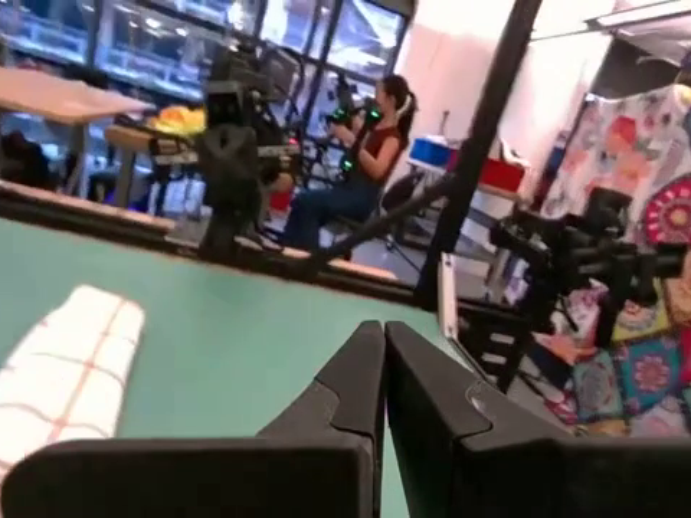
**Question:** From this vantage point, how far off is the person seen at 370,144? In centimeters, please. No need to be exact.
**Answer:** 234

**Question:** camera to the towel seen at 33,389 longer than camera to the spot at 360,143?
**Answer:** no

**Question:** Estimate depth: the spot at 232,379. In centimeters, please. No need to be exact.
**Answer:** 46

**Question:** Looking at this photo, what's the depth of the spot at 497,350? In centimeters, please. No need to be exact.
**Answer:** 93

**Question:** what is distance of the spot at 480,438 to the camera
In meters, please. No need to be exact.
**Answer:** 0.06

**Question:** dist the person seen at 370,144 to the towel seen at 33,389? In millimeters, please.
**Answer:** 2169

